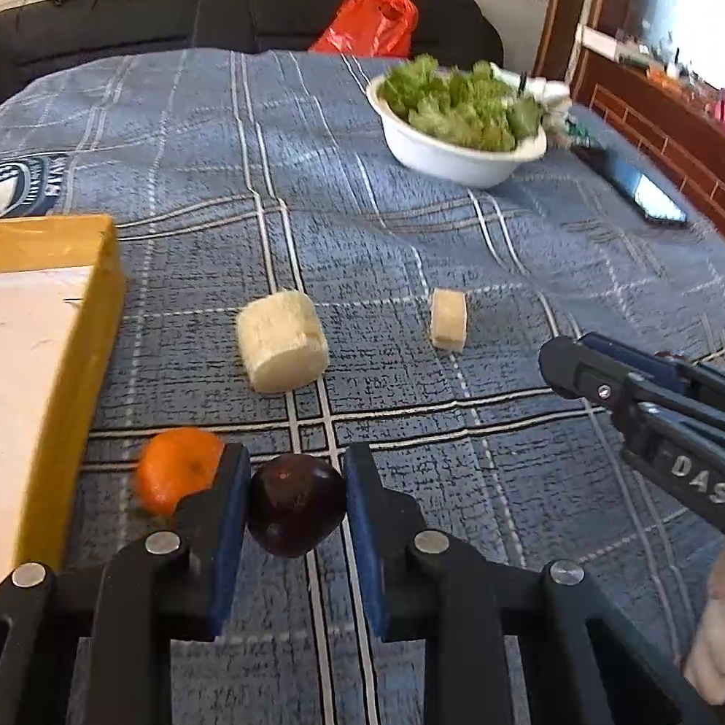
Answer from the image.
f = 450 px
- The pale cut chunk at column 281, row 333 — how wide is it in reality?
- Just about 0.035 m.
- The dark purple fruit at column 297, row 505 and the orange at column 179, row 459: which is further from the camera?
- I'd go with the orange.
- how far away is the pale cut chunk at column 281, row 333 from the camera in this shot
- It's 0.180 m away.
